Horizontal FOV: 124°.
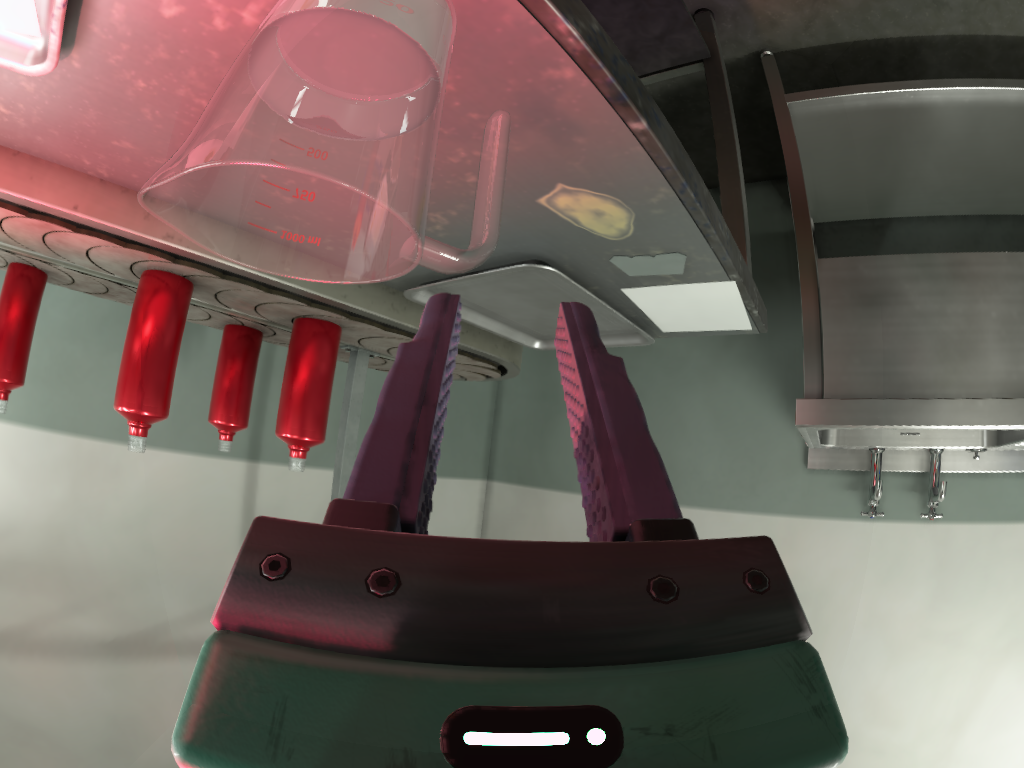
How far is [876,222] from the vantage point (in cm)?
110.7

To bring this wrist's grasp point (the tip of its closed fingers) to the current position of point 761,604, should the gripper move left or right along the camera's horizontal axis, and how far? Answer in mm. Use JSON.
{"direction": "right", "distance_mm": 36}

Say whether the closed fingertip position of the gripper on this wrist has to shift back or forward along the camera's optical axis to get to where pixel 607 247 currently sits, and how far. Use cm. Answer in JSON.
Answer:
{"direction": "forward", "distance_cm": 31.3}

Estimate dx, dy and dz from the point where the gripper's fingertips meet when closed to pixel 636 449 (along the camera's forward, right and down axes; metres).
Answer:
(-0.069, 0.027, 0.037)

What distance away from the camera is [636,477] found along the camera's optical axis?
0.09 m

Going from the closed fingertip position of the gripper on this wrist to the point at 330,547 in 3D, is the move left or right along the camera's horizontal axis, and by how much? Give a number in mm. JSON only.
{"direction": "left", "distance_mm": 24}

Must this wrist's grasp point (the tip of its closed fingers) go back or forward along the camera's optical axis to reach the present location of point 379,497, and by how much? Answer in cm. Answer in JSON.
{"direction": "back", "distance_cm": 8.7}

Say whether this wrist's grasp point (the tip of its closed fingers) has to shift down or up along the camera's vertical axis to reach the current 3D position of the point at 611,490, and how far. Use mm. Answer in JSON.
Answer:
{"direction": "down", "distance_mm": 44}

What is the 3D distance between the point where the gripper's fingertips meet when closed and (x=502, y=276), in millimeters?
445

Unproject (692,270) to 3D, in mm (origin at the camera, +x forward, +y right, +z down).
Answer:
(502, 206, -129)

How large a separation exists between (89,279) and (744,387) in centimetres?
160.8

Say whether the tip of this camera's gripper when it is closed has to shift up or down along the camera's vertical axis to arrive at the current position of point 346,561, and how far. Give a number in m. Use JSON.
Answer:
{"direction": "down", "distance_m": 0.047}

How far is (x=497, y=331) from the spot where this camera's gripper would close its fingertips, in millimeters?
656

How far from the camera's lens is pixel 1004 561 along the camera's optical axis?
71.2 cm

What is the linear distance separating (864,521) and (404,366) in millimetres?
1406

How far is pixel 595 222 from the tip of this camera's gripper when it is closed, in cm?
30.3

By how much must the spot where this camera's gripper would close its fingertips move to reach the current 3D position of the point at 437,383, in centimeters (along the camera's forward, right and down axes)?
(-5.3, -1.7, 2.3)

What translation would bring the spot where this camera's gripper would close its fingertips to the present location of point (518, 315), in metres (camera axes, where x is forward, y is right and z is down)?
(0.590, 0.012, -0.087)

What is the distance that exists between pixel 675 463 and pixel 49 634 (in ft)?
6.03

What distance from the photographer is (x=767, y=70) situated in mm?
815
